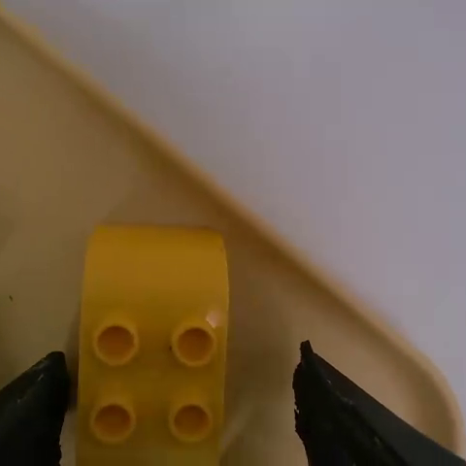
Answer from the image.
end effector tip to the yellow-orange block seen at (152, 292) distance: 0.027 m.
